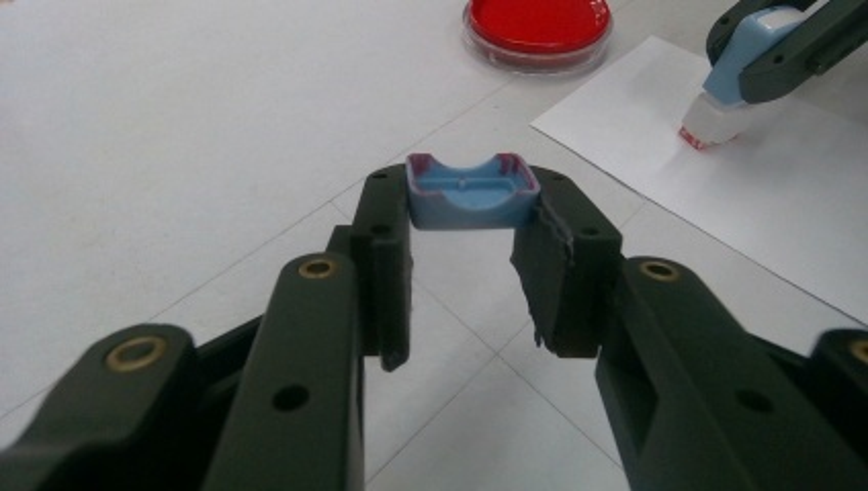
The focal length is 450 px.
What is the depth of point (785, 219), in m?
0.17
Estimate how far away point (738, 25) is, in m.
0.17
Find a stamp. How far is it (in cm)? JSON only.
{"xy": [723, 93], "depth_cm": 17.4}
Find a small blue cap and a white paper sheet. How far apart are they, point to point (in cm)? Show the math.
Small blue cap: at (471, 195), depth: about 8.2 cm
White paper sheet: at (740, 195), depth: about 18.0 cm
Difference across the image: about 11.9 cm
Depth difference = 18.0 - 8.2 = 9.8 cm
Distance = sqrt(difference across the image^2 + depth difference^2) = sqrt(11.9^2 + 9.8^2) = 15.4 cm
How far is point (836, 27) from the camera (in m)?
0.15
